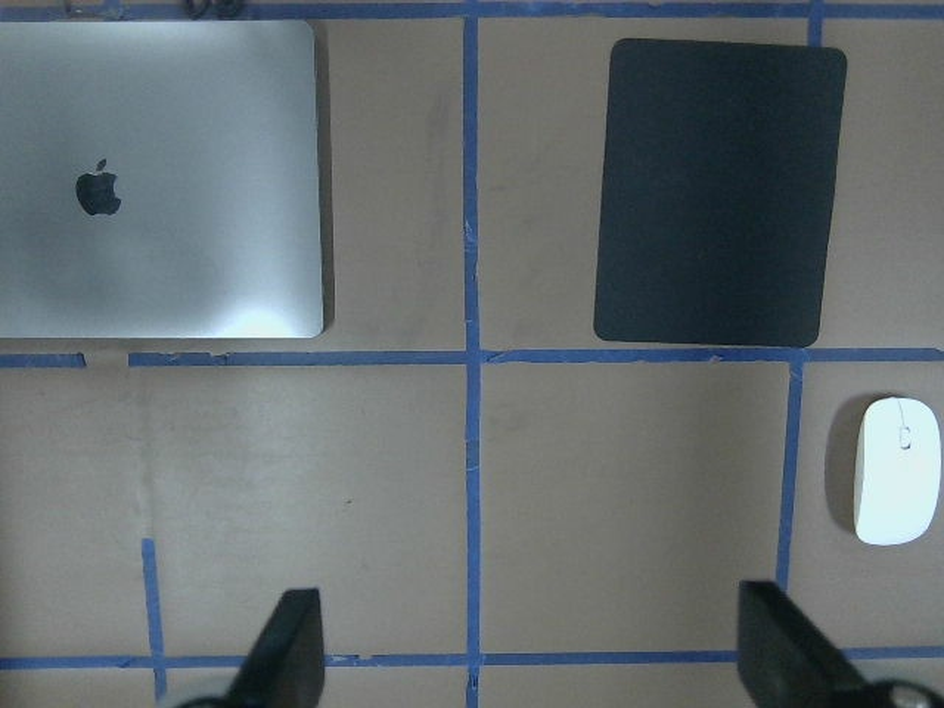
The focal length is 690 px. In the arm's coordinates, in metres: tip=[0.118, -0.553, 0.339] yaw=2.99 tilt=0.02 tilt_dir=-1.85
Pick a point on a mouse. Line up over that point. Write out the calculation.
Mouse: pixel (900, 434)
Spot straight below the gripper: (491, 391)
Error right in the image ≈ 0.296 m
Error up in the image ≈ -0.037 m
Image right, in the arm's axes = (cos(yaw), sin(yaw)) = (cos(2.99), sin(2.99)) = (-0.989, 0.151)
Image up, in the arm's axes = (-sin(yaw), cos(yaw)) = (-0.151, -0.989)
Move = error right × image right + error up × image up = 0.296 × (-0.989, 0.151) + (-0.037) × (-0.151, -0.989) = (-0.287, 0.081) m
Target = tip + move = (0.118, -0.553) + (-0.287, 0.081) = (-0.169, -0.472) m
Distance to move = √((-0.287)² + 0.081²) = 0.298 m
Already lined up (within 0.02 m)? 0.298 ≥ 0.02, so no
